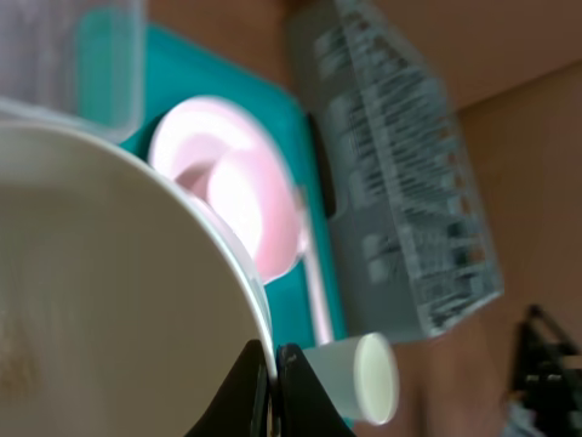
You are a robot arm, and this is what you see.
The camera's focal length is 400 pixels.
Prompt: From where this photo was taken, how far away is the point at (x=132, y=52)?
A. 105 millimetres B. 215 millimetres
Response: B

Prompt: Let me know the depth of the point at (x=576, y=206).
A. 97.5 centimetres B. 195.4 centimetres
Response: A

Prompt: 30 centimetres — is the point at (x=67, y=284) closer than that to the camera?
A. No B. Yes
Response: B

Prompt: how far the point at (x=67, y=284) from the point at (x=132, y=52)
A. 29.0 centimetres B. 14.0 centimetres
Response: B

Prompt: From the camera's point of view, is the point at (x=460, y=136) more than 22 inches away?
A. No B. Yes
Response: B

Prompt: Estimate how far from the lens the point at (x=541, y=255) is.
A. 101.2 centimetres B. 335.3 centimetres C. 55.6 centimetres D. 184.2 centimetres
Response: A

